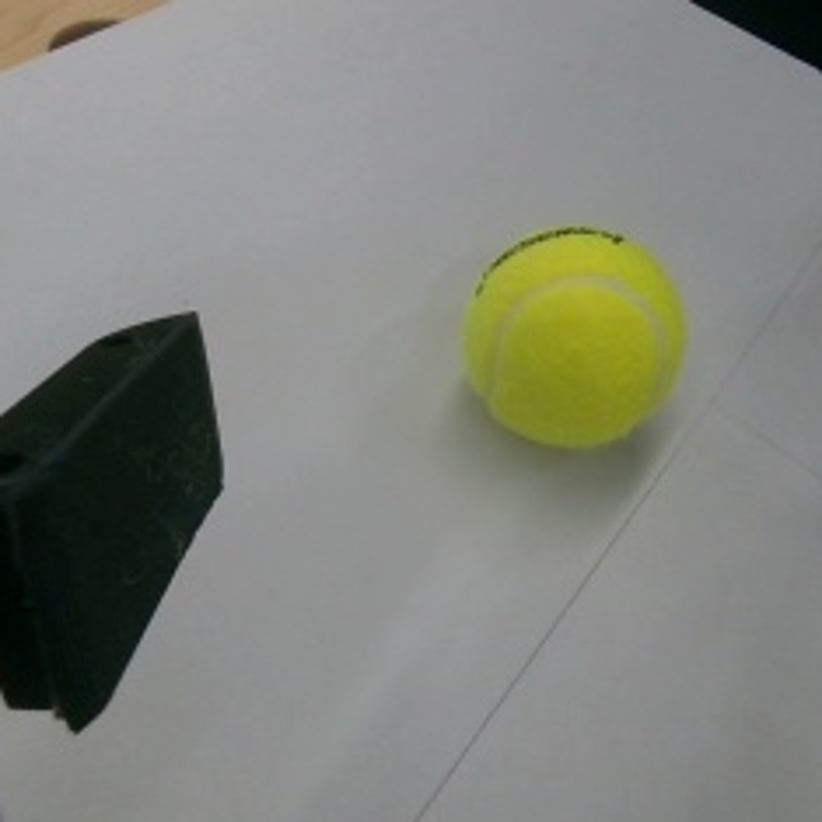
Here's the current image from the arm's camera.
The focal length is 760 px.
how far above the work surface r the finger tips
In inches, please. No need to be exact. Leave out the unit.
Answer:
5
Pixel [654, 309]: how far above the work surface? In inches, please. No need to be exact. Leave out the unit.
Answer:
2
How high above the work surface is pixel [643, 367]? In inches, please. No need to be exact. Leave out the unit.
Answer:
2
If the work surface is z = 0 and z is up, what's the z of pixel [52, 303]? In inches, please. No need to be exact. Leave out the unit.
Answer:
0
